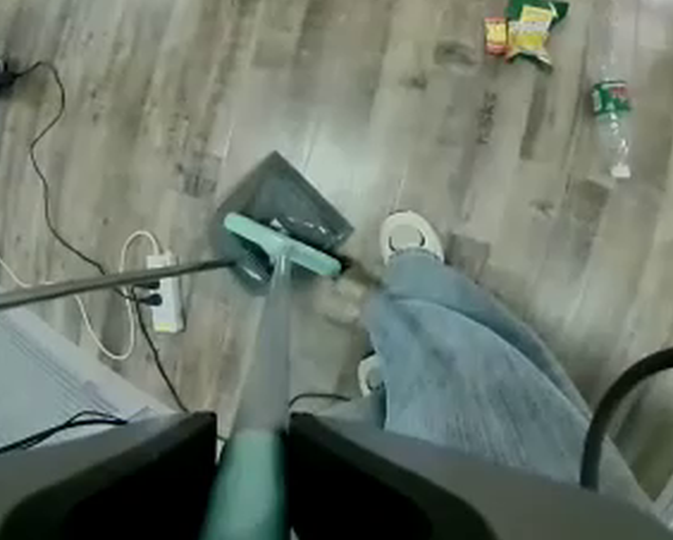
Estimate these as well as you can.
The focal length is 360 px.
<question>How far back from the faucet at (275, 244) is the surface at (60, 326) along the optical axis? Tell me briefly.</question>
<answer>I don't see any faucet in this image.</answer>
